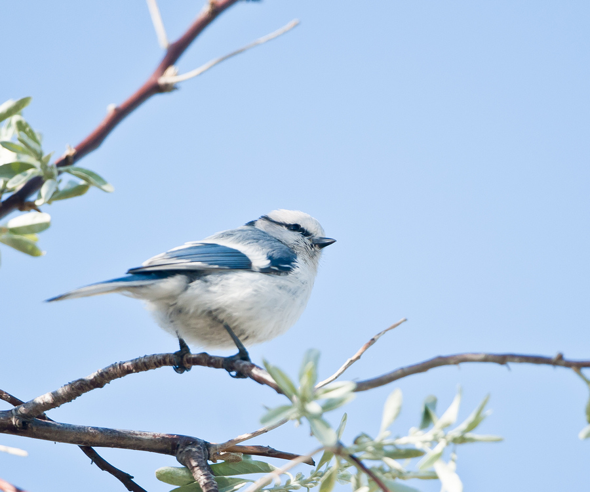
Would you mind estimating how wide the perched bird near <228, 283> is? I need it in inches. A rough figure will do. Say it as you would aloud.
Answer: Two inches.
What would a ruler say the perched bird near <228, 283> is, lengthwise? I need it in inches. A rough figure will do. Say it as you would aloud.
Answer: Five inches.
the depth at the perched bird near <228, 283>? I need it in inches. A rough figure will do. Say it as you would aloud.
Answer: Fifteen inches.
